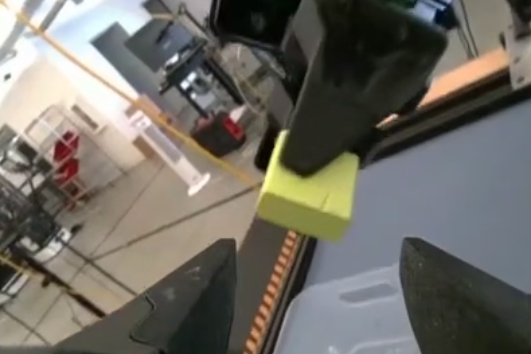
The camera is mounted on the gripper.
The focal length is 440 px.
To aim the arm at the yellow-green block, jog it 2 millimeters to the left and 5 millimeters up.
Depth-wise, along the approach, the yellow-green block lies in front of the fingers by 30 millimeters.
